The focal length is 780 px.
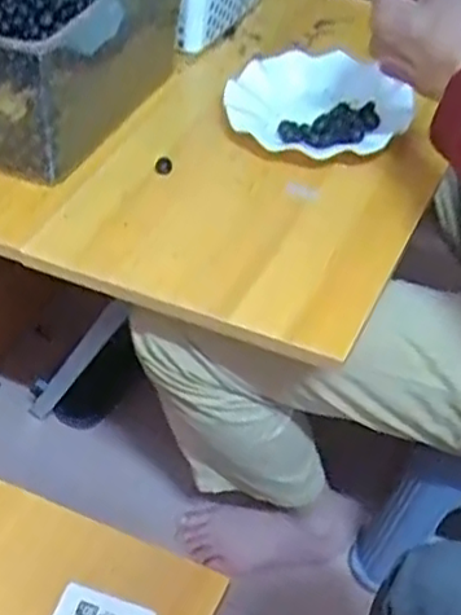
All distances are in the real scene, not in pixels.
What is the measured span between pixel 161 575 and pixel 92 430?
0.75m

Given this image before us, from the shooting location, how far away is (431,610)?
59.9 centimetres

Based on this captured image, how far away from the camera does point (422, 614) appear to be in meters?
0.60

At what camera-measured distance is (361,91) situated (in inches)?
34.19

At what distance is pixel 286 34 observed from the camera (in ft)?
3.23

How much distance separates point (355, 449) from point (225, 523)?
20.0cm

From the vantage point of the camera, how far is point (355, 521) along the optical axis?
104.5 cm

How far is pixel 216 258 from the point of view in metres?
0.73

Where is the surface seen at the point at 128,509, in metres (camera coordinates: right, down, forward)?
(-0.167, 0.333, 1.245)

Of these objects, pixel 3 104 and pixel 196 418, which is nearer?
pixel 196 418

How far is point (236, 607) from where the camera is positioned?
95.6cm

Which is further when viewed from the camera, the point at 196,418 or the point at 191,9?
the point at 191,9

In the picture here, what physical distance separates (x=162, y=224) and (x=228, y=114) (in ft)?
0.50

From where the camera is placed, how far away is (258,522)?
3.235 feet

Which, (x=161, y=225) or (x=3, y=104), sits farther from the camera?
(x=3, y=104)

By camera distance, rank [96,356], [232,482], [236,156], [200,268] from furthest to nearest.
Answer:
[96,356]
[232,482]
[236,156]
[200,268]

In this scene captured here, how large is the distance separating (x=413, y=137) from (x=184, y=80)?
25.6 centimetres

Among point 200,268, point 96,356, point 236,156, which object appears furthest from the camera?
point 96,356

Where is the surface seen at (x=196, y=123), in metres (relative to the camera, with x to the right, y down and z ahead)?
(-0.037, -0.178, 0.822)

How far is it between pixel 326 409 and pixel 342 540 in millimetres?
370

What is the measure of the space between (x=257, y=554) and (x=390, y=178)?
1.664 feet

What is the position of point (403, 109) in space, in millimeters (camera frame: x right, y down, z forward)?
(161, -182, 816)

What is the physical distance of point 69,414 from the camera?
46.23 inches
